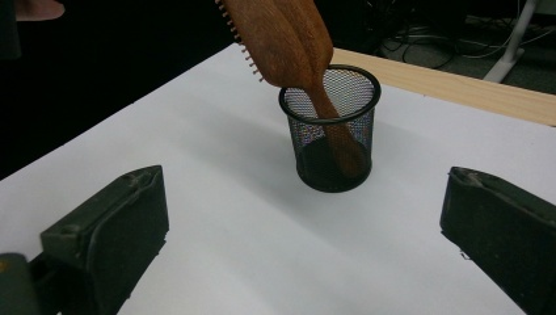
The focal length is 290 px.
Tell me the distance from the viewpoint to the cup at (332, 151). (in cm) Say it as you would aloud. Answer: Twenty-six centimetres.
If you stretched a string from the cup at (332, 151) straight to the point at (161, 22), how long would it be (cm)? Say it as you would aloud. Answer: Seventy-two centimetres.
Looking at this photo, what's the depth of the point at (420, 146) (cm)? Say it as you would aloud. Answer: Thirty-two centimetres.
What is the distance between the brush at (289, 33) and the point at (456, 54), measured point to point (cm)? Say it as you would aloud. Answer: One hundred sixty-six centimetres.
The point at (194, 286) vs the point at (534, 32): is the first one nearer the camera? Write 1 for yes and 0 for no. Answer: 1
If I'm looking through this camera, how far away is the brush at (289, 33) (cm)? Say it as you would aloud. Answer: Twenty-five centimetres.
